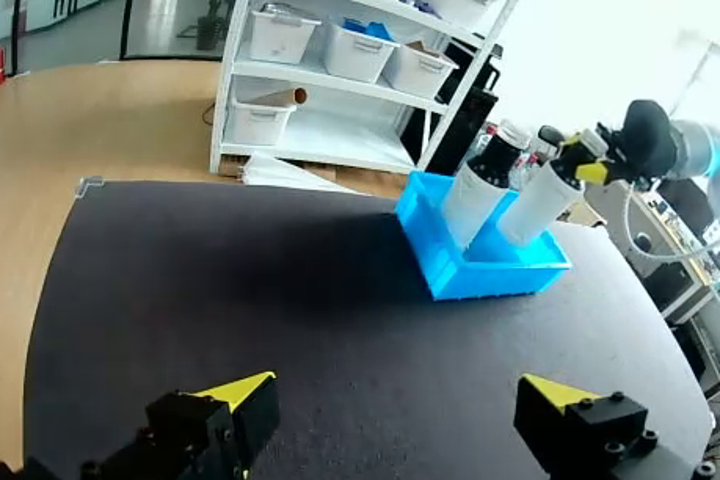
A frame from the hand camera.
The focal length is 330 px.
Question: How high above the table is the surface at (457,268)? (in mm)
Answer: 59 millimetres.

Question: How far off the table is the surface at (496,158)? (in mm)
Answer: 158 millimetres.

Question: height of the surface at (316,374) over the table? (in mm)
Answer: 0 millimetres.

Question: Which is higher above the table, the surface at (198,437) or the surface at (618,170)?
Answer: The surface at (618,170).

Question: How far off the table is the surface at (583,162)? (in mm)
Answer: 208 millimetres.

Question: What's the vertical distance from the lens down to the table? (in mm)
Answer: 275 millimetres.

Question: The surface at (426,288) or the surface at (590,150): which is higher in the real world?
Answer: The surface at (590,150).

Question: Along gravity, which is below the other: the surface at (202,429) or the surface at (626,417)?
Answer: The surface at (202,429).

